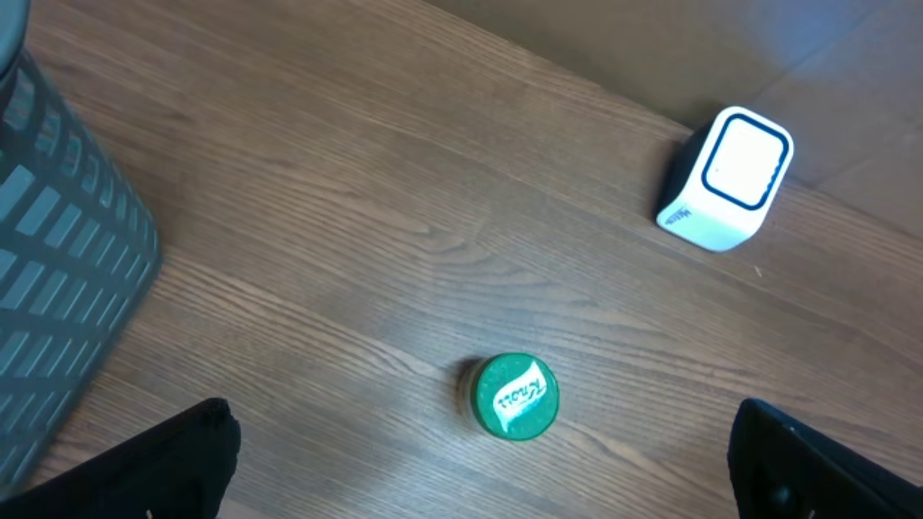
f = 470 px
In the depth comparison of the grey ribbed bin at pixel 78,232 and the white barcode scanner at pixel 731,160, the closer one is the grey ribbed bin.
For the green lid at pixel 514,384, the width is 0.07 meters.
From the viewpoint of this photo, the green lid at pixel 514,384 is 0.35 meters away.
